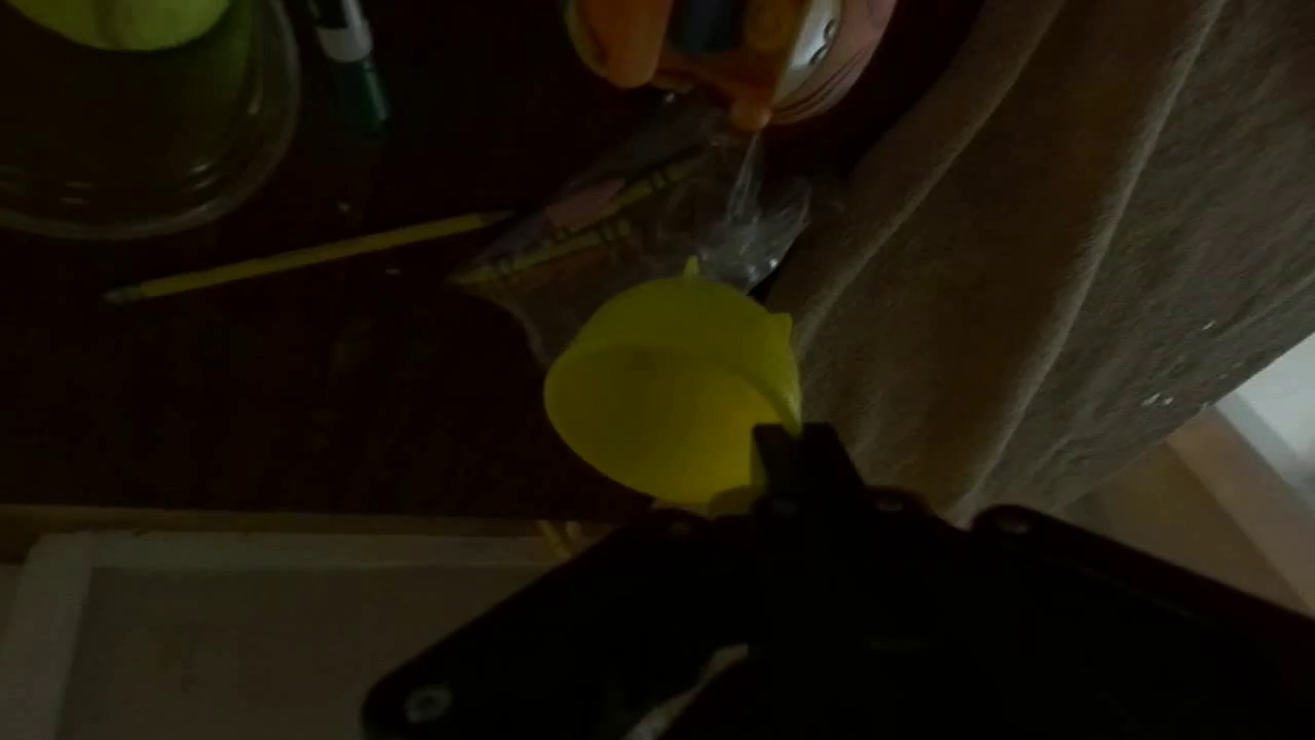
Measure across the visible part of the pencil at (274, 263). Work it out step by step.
True size ≈ 17.3 cm
Edge pixels: (105, 299), (509, 214)
Apparent size = √((509 − 105)² + (299 − 214)²) = 413 px
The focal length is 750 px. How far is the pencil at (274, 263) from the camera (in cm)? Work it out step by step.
Depth = focal length × true size / apparent size = 750 × 17.3 / 413 = 31.4 cm
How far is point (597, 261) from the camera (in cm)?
36.7
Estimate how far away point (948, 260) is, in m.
0.44
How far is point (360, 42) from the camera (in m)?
0.26
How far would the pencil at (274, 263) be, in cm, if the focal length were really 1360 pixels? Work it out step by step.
Depth = focal length × true size / apparent size = 1360 × 17.3 / 413 = 57.0 cm
